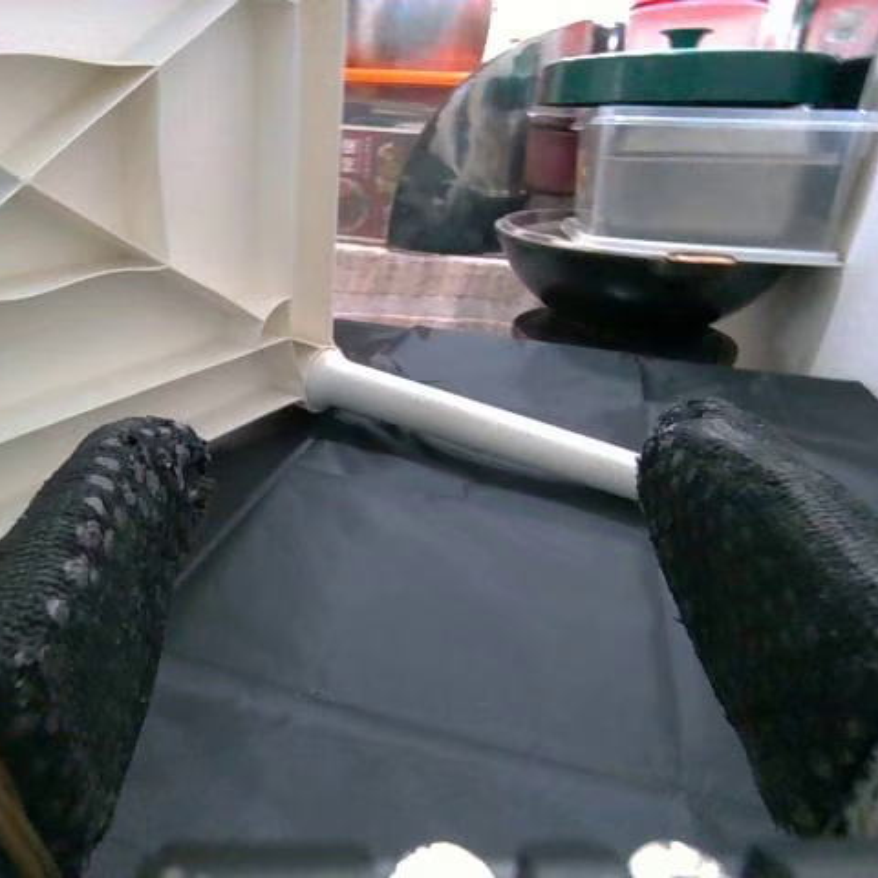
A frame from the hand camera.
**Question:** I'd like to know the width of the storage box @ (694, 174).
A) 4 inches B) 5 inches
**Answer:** B)

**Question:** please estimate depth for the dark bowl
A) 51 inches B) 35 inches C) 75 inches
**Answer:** B)

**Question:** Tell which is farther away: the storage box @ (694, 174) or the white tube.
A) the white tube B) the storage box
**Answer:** B)

